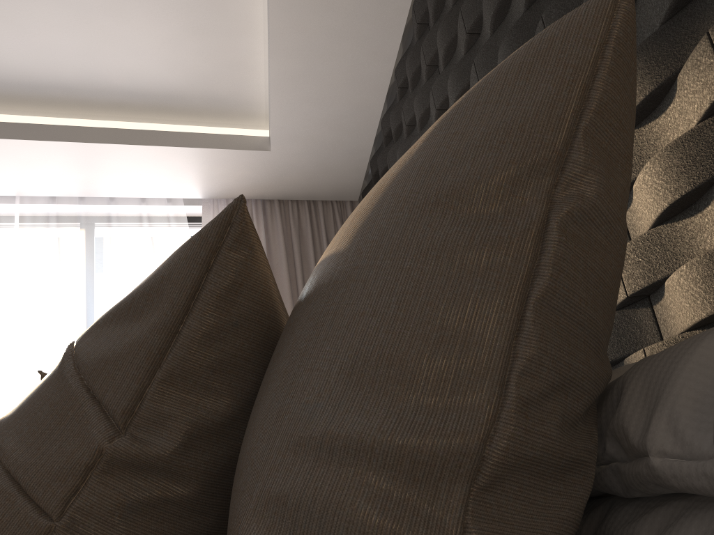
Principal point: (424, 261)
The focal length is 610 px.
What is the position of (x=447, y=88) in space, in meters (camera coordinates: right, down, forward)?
(0.08, -0.60, 2.11)

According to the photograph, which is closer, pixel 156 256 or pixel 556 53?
pixel 556 53

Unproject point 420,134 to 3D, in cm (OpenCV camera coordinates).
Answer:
(-2, -53, 255)

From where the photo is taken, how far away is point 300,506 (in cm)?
40

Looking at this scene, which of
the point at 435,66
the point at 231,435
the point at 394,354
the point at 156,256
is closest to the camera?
the point at 394,354

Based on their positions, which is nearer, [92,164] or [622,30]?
[622,30]

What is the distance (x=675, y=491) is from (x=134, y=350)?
48 centimetres

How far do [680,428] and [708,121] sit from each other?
72 centimetres

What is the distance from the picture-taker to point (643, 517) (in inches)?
18.1

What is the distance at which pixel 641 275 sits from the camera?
116 cm

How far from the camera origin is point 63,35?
8.18ft

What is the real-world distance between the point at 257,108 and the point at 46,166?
3.46 ft

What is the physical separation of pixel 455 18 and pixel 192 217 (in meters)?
2.36

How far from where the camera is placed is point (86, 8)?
2.39 m

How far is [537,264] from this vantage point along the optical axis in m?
0.46

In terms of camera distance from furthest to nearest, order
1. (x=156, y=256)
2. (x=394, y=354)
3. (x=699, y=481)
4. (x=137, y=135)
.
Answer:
(x=156, y=256) → (x=137, y=135) → (x=394, y=354) → (x=699, y=481)

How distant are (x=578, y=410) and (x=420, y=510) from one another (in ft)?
0.48

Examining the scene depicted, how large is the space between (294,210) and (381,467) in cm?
351

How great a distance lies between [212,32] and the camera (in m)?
2.62

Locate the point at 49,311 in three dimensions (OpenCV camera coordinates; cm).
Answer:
(-191, 25, 312)

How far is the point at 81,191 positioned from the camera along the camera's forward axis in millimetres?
3277

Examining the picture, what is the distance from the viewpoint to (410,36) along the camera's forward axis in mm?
2810

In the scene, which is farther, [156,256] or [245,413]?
[156,256]
